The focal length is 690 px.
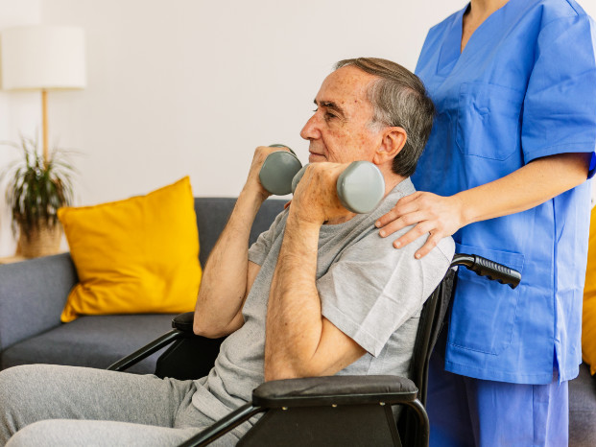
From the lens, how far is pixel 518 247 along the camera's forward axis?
4.30 ft

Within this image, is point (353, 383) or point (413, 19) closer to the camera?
point (353, 383)

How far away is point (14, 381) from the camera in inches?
52.9

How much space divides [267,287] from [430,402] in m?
0.43

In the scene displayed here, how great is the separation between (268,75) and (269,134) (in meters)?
0.27

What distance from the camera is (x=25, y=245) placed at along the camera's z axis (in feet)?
10.7

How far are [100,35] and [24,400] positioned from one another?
2.59 meters

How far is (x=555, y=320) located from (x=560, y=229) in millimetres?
174

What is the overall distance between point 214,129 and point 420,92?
2029 millimetres

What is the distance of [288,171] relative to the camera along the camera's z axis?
4.90ft

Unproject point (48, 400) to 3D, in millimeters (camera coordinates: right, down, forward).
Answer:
(-487, 346, 1359)

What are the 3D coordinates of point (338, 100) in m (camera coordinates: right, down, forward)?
(0.08, -0.25, 1.38)

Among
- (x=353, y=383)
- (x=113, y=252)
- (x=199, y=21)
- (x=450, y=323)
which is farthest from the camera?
(x=199, y=21)

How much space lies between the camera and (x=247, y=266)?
5.09ft

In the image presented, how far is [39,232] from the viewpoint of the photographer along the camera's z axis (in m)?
3.25

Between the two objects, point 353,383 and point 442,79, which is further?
point 442,79

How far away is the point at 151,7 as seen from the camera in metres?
3.39

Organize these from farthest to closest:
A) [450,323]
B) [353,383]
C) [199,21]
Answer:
[199,21] → [450,323] → [353,383]

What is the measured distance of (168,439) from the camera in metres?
1.19

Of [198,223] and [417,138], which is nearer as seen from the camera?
[417,138]

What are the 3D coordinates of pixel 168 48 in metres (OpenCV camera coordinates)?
(-0.63, -0.85, 3.38)

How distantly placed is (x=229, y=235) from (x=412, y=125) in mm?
464

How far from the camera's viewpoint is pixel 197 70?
3329 millimetres
